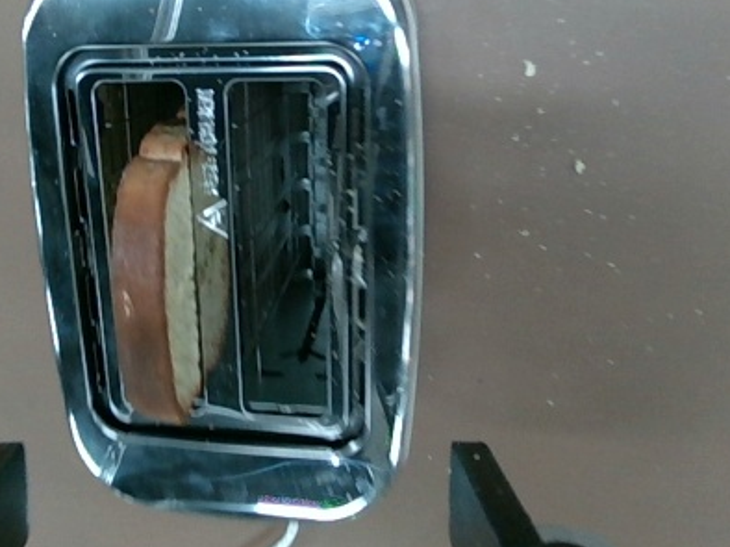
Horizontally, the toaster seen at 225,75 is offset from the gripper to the left.
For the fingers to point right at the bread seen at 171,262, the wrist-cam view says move up.
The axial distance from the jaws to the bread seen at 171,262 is 8.2 centimetres.
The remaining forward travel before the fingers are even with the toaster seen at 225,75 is 10.3 centimetres.
